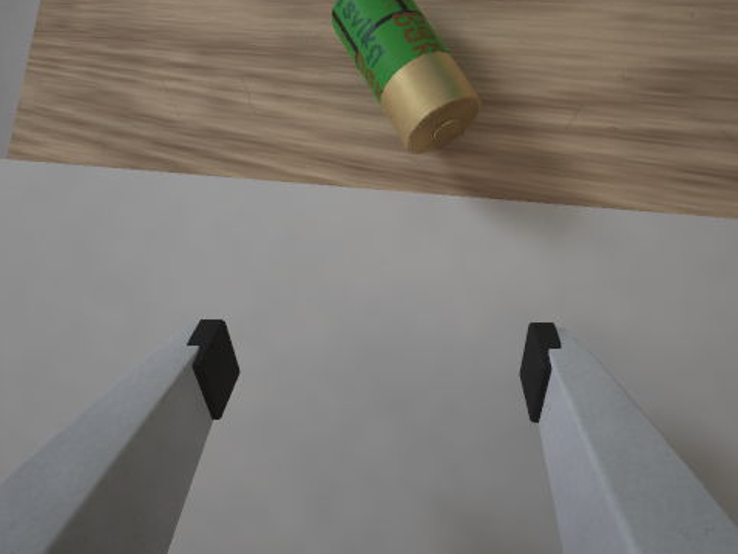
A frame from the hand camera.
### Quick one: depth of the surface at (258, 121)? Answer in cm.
18.0cm.

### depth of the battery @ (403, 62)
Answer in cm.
12.7cm.

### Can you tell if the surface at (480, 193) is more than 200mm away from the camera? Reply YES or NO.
NO.

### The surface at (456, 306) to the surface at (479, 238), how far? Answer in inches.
0.9in.

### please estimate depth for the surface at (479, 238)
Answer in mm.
143mm.

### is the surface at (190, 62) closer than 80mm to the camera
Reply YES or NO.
NO.

